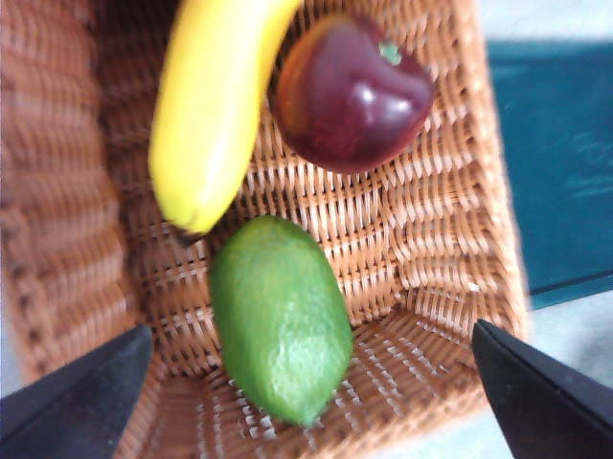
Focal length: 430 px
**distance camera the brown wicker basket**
224 millimetres.

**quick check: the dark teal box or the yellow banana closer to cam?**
The yellow banana.

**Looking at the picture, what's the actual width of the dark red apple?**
62 millimetres.

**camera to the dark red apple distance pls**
167 millimetres.

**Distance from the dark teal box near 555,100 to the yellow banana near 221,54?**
222 millimetres.

